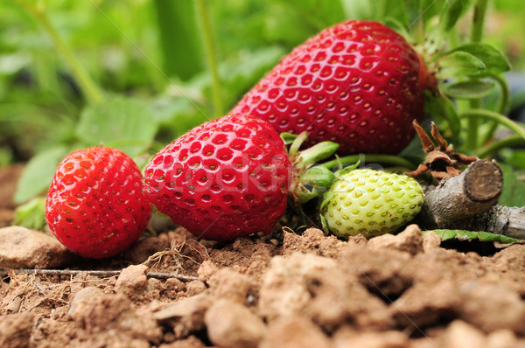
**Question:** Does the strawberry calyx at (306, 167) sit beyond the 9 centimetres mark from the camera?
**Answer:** yes

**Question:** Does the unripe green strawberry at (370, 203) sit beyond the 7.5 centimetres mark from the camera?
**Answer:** yes

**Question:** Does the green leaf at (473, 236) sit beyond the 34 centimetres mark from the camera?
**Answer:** no

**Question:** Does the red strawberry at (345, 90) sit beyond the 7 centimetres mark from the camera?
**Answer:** yes

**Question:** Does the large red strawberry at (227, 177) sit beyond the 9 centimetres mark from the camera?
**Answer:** yes

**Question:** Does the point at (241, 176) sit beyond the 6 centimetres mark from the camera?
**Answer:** yes

